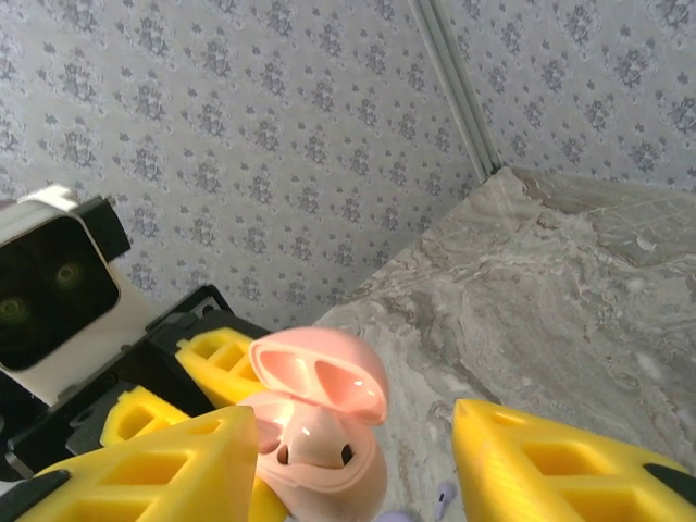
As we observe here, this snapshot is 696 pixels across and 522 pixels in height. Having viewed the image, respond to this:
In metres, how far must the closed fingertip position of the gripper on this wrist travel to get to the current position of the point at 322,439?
0.010

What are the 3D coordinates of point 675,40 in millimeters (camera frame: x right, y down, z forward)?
(364, -246, 470)

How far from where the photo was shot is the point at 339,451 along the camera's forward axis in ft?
0.318

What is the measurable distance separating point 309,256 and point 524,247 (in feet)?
1.203

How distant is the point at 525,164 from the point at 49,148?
2.558 ft

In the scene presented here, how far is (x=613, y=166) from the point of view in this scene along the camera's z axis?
0.644 metres

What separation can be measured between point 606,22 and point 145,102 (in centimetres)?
61.5

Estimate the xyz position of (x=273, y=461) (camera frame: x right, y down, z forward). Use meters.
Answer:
(-0.019, 0.049, 0.103)

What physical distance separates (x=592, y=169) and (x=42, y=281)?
75.0 cm

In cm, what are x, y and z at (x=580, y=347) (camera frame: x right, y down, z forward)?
(25.1, 9.4, 45.9)

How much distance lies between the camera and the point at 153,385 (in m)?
0.167

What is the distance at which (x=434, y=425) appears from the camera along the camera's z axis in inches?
18.73

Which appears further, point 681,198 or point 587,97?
point 587,97

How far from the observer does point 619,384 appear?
40.9 centimetres

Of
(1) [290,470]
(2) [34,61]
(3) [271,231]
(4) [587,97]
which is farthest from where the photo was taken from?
(3) [271,231]

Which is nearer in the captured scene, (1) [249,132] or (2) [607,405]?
(2) [607,405]

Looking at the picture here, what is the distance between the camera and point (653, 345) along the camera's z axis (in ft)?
1.381

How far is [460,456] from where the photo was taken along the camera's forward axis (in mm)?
89

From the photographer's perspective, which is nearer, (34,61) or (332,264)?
(34,61)

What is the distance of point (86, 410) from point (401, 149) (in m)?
0.730

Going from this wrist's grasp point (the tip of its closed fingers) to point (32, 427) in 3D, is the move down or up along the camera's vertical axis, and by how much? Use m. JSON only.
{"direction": "down", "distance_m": 0.020}

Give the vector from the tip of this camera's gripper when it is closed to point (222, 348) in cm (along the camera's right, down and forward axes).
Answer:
(-4.6, -0.4, 5.7)

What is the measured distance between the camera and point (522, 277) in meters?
0.579

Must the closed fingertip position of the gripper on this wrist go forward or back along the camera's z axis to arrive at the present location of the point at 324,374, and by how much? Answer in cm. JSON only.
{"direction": "forward", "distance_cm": 1.9}

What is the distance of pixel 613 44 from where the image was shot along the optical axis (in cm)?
52.6

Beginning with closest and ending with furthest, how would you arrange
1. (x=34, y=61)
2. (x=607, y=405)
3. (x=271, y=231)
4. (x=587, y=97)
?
(x=607, y=405), (x=34, y=61), (x=587, y=97), (x=271, y=231)

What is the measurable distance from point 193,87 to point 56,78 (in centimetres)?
17.0
